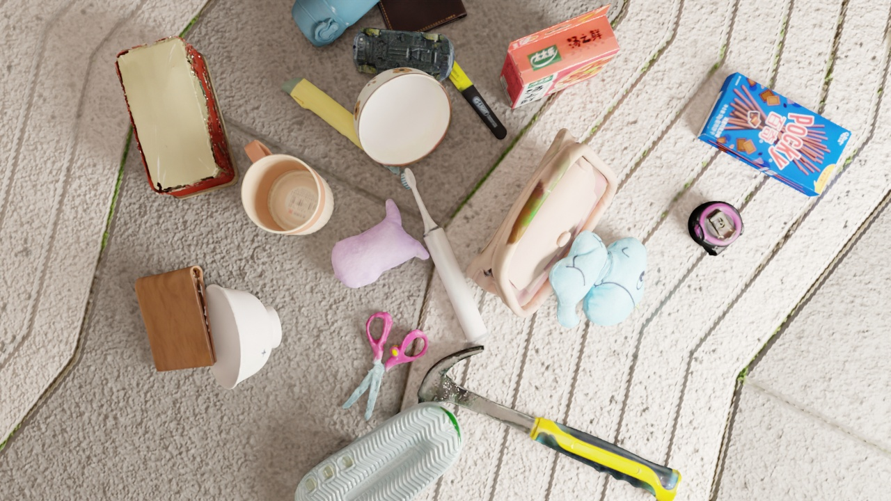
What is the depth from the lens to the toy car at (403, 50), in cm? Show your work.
Opposite edges: (353, 48), (454, 58)
True span parallel to the image plane ≈ 11.9 cm
Span in pixels = √((454 - 353)² + (58 - 48)²) = 101 px
Focal length ≈ 640 px
Depth = focal length × true span / span in pixels = 640 × 11.9 / 101 = 75.4 cm
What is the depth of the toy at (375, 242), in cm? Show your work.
Opposite edges: (335, 277), (404, 230)
True span parallel to the image plane ≈ 9.8 cm
Span in pixels = √((404 - 335)² + (277 - 230)²) = 83 px
Depth = focal length × true span / span in pixels = 640 × 9.8 / 83 = 75.6 cm
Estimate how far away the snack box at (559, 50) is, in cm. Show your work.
Opposite edges: (500, 79), (614, 34)
True span parallel to the image plane ≈ 13.6 cm
Span in pixels = √((614 - 500)² + (79 - 34)²) = 123 px
Depth = focal length × true span / span in pixels = 640 × 13.6 / 123 = 70.8 cm
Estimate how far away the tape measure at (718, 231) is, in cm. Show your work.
Opposite edges: (694, 241), (734, 207)
True span parallel to the image plane ≈ 6.2 cm
Span in pixels = √((734 - 694)² + (241 - 207)²) = 52 px
Depth = focal length × true span / span in pixels = 640 × 6.2 / 52 = 76.3 cm
